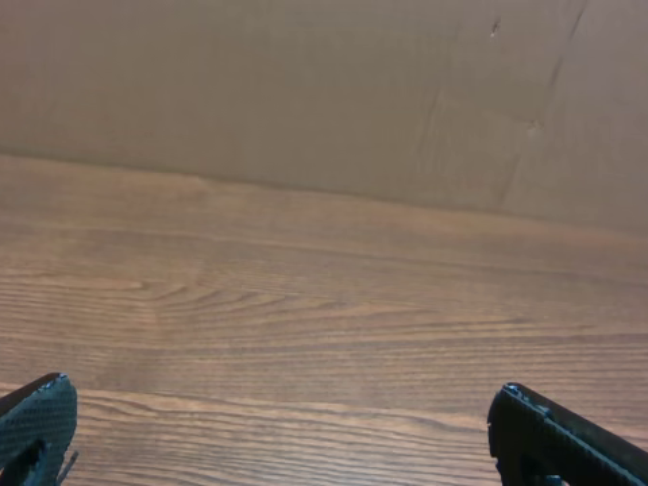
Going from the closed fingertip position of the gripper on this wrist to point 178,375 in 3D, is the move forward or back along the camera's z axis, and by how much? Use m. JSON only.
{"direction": "forward", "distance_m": 0.207}

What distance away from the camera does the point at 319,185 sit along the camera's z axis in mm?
631

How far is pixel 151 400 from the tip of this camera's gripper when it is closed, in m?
0.225

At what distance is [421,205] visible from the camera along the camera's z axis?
0.653 m

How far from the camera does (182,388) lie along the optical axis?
29.5 centimetres

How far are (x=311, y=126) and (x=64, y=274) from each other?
1.157 ft

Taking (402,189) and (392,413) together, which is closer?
(392,413)

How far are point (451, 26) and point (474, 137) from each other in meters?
0.148

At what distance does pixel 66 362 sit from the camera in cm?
29.2

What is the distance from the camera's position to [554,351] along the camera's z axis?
1.355 feet

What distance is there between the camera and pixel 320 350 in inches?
13.93

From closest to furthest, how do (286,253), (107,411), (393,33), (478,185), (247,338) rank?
(107,411) → (247,338) → (286,253) → (393,33) → (478,185)

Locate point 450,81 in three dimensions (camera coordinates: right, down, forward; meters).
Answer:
(0.159, -0.205, 0.571)

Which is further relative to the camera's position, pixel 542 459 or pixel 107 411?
pixel 107 411

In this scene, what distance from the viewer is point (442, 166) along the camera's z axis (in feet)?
2.081

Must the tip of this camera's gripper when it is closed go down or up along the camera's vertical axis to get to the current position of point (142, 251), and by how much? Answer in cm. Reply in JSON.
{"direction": "up", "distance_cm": 2.5}

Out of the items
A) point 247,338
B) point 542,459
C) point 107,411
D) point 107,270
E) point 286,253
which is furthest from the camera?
point 286,253

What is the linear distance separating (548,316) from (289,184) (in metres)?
0.359

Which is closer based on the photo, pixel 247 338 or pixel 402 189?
pixel 247 338

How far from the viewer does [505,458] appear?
0.093 m

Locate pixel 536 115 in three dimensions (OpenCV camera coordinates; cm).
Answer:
(28.2, -17.0, 60.7)

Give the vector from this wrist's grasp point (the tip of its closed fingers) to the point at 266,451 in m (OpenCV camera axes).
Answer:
(-0.027, 0.095, 0.173)

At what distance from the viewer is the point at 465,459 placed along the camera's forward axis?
0.292 metres

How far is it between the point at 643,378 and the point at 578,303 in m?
0.108

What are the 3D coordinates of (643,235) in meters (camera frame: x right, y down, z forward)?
(0.487, -0.011, 0.708)

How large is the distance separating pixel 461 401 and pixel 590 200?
494 mm

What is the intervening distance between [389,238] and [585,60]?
33.5 centimetres
